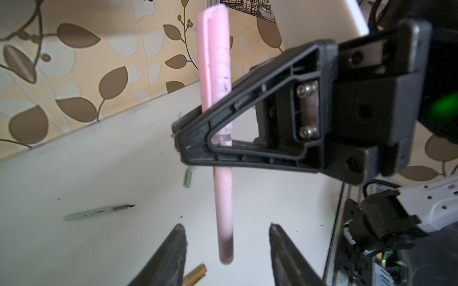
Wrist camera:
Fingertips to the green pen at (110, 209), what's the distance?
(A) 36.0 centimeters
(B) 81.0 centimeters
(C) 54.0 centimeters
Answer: A
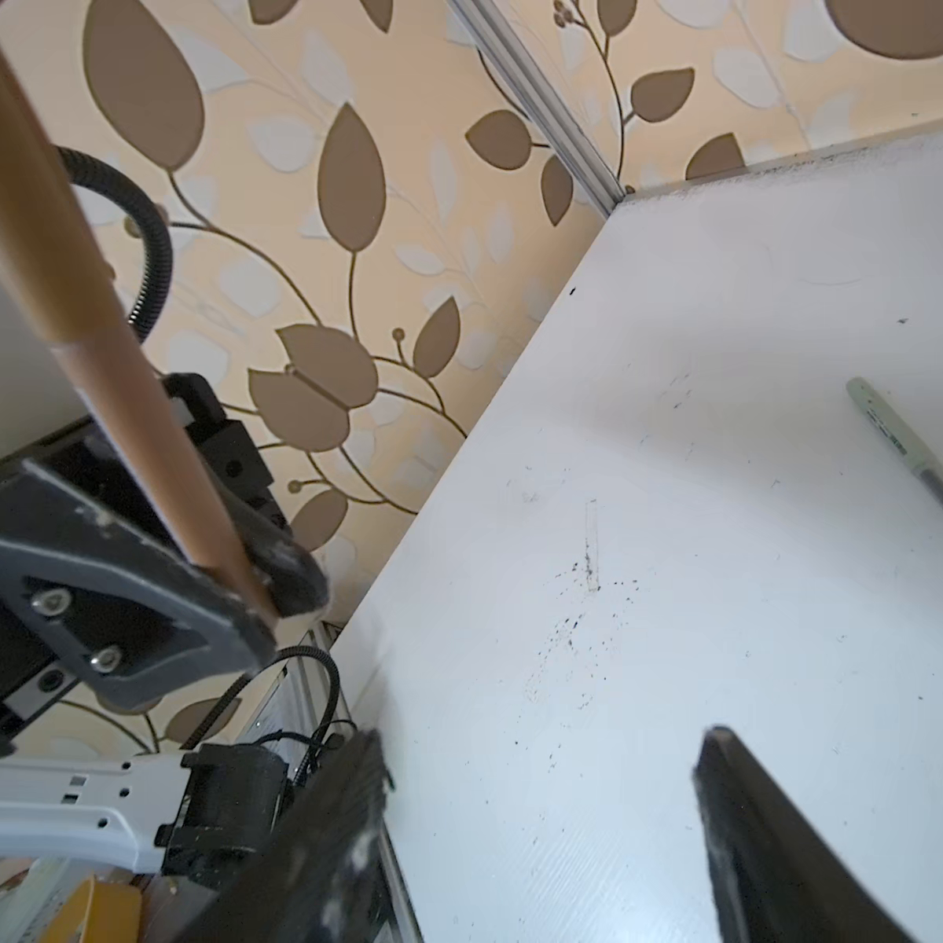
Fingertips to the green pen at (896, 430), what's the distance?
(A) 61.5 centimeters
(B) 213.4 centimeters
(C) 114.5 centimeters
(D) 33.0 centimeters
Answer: D
